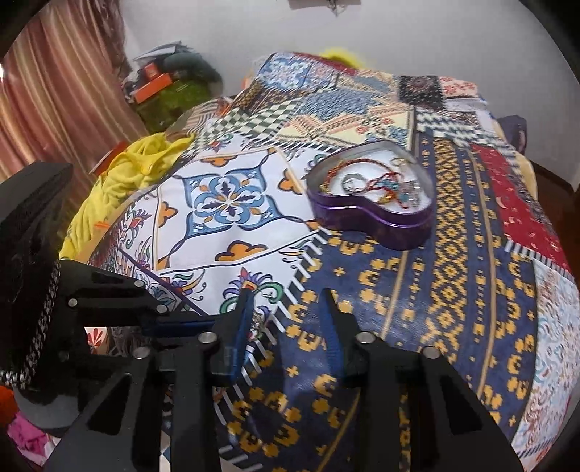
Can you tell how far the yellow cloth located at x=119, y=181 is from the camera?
The yellow cloth located at x=119, y=181 sits about 0.499 m away.
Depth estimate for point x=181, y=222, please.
I'd say 0.190 m.
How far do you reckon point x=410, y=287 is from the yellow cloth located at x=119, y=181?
~0.691 m
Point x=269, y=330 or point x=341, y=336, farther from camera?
The more distant is point x=269, y=330.
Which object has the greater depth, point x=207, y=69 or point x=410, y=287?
Farther: point x=207, y=69
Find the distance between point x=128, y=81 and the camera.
I'd say 1.140 m.
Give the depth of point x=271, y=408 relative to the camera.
0.098 m.
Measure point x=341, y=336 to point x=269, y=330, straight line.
roughly 0.067 m
